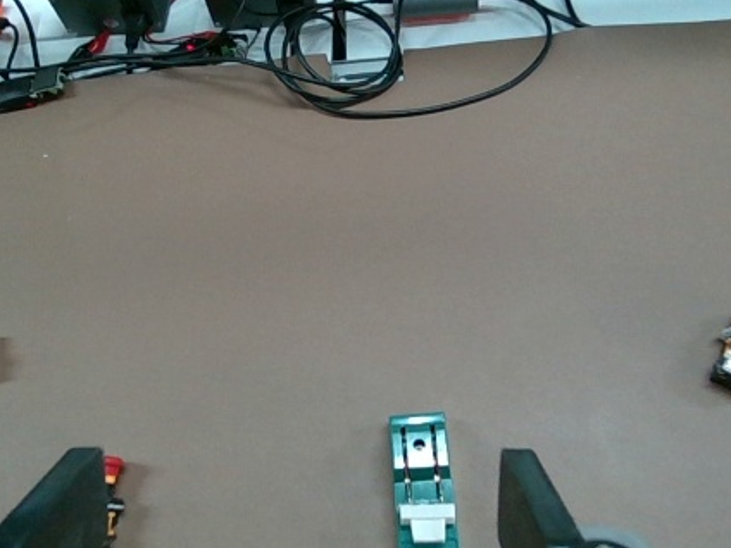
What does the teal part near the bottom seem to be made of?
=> It looks like it is mostly plastic, with some small metal pieces.
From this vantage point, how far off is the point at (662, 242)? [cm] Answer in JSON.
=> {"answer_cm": 58.8}
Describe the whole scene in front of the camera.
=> A plain brown surface fills most of the view, with tangled black cables and some dark equipment along the top edge. Near the bottom, a teal part with a white section sits between two dark gripper fingers. Small parts are partly visible at the left and right sides, including one with a red top.
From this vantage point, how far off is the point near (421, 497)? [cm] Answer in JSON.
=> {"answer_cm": 48.3}
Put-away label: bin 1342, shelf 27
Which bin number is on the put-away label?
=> The label says bin 1342.
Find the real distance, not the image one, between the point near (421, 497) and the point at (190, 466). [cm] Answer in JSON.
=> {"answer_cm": 19.0}
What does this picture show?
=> It shows a robot gripper's view of a brown work surface with a teal and white component near its fingers and black cables at the far edge.
